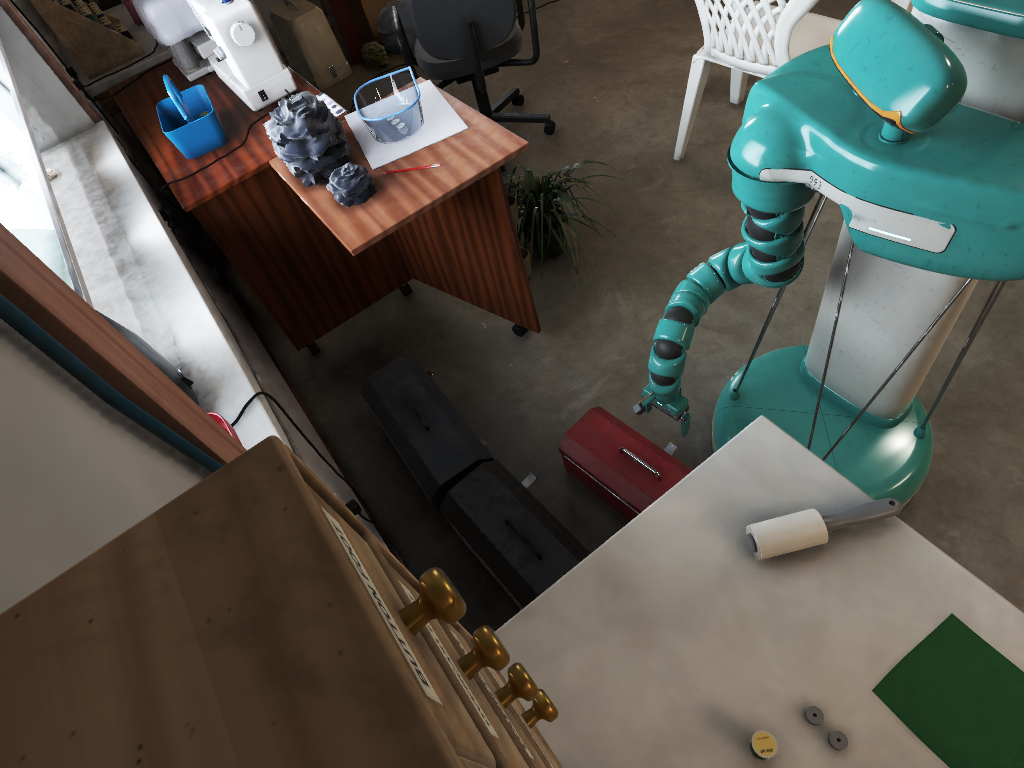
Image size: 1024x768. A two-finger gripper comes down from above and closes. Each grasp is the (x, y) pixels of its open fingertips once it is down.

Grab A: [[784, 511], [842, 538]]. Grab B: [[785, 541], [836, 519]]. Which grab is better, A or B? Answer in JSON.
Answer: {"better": "A", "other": "too_narrow"}

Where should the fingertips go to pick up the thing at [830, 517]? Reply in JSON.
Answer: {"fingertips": [[797, 505], [825, 556]]}

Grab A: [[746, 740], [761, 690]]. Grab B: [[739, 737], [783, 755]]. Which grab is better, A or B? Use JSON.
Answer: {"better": "B", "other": "finger_hits_object"}

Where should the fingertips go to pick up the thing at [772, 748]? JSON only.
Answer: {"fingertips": [[745, 729], [777, 764]]}

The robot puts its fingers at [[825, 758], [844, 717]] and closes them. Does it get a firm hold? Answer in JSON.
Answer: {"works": true}

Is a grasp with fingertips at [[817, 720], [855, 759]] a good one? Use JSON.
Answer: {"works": false, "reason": "blocked"}

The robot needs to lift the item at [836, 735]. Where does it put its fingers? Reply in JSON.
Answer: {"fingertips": [[813, 734], [863, 747]]}

